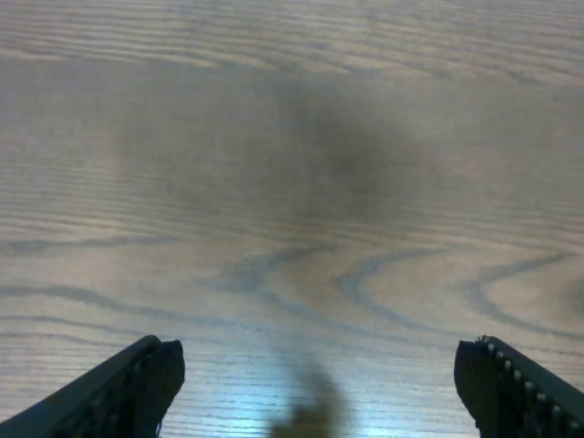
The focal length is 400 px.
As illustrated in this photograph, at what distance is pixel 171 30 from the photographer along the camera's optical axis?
0.433m

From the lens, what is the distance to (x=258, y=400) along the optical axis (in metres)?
0.332

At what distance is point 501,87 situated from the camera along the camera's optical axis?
1.300 ft

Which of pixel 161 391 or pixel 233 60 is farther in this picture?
pixel 233 60

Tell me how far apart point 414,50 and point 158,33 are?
27.1 cm

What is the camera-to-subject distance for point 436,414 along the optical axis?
321 mm

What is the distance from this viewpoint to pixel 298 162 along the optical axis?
385 mm

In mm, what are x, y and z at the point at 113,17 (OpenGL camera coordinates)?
(-191, 216, -440)

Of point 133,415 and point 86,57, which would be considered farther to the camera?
point 86,57

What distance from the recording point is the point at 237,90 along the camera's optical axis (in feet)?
1.344

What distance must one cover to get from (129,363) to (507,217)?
366mm

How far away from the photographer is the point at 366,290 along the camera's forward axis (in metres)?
0.350

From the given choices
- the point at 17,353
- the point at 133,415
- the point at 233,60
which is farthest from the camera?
the point at 233,60

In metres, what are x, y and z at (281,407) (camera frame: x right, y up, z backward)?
(-0.008, -0.156, -0.330)

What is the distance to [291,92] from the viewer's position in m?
0.406

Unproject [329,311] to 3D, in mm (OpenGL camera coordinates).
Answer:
(33, -80, -348)

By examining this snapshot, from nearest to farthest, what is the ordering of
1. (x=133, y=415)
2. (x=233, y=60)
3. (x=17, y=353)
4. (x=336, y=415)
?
(x=133, y=415), (x=336, y=415), (x=17, y=353), (x=233, y=60)

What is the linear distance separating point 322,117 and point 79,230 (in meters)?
0.251

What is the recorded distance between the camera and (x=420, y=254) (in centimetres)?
35.6

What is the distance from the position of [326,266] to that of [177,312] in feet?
0.448

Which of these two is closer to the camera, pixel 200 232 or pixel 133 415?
pixel 133 415

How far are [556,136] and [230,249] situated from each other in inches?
13.36

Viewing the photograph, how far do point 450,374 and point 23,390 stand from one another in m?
0.357
